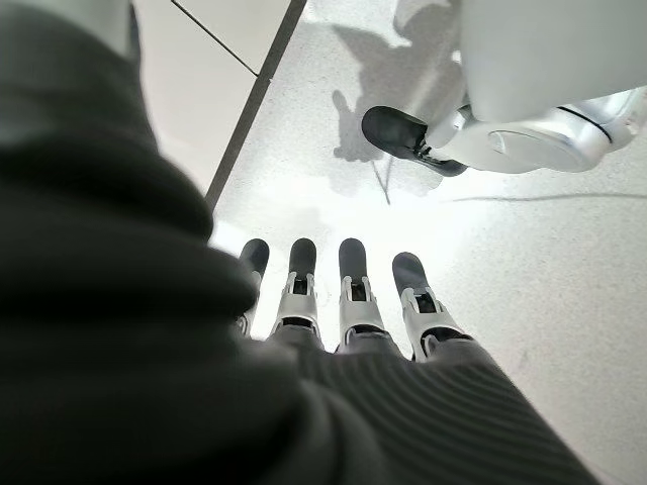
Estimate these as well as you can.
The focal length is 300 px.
From this vantage point, how far off is the pale floor located at (565, 273)?
[A] 24 centimetres
[B] 11 centimetres
[C] 52 centimetres
C
Estimate how far from the lens the spot at pixel (460, 212) is.
[A] 111 centimetres
[B] 227 centimetres
[C] 465 centimetres
[D] 54 centimetres
D
is the spot at pixel (509, 132) behind the spot at pixel (413, 181) depth-wise
[A] Yes
[B] No
B
When you look at this photo, can you tell me which of the two, the spot at pixel (597, 377) or the spot at pixel (528, 161), is positioned farther away from the camera that took it?
[A] the spot at pixel (597, 377)
[B] the spot at pixel (528, 161)
A
Find the distance between the spot at pixel (387, 130) and the camera.
[A] 25 centimetres
[B] 50 centimetres
B
Please tell me the depth of the spot at pixel (466, 248) as seen from the camera.
[A] 55 centimetres
[B] 104 centimetres
A
